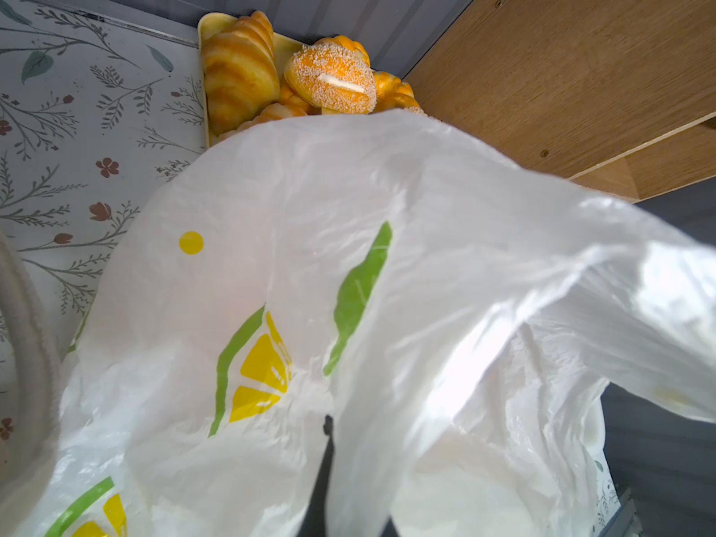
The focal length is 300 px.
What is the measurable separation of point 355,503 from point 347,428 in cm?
1.8

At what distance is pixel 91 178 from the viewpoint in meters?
0.247

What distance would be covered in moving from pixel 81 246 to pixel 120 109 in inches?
5.02

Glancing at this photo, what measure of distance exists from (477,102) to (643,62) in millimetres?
164

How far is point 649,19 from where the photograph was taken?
10.98 inches

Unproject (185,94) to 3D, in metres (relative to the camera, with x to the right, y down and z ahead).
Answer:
(-0.182, -0.170, 0.307)

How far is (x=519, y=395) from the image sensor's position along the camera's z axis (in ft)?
0.615

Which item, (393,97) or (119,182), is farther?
(393,97)

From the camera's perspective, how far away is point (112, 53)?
278 mm

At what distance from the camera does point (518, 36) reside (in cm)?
36.6

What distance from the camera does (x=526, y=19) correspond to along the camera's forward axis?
0.359 m

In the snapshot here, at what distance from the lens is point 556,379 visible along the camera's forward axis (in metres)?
0.178

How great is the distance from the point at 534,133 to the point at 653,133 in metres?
0.103

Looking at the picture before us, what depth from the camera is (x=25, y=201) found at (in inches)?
8.68

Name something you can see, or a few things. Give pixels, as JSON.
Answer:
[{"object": "grocery bag", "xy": [379, 195]}]

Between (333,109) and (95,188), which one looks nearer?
(95,188)

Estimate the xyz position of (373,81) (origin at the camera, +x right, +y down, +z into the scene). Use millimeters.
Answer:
(17, -205, 355)

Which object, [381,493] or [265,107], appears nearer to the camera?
[381,493]
